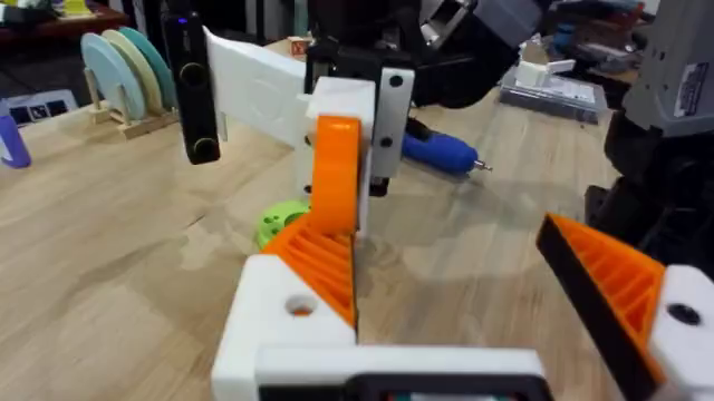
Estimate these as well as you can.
Q1. Looking at this photo, what's the depth of the point at (286,120) in mm? Roughly is fine.
A1. Around 283 millimetres.

Q2. So which is further, the point at (163,134) or the point at (392,377)?
A2. The point at (163,134).

Q3. Can you tell how far the point at (75,185) is from the camera in mm? Roughly is fine.
A3. Around 450 millimetres.

Q4. The point at (215,304): less than 200 millimetres from camera? Yes or no?
A4. No.

Q5. Nearer to camera: the point at (251,340), or the point at (510,262)?
A5. The point at (251,340).

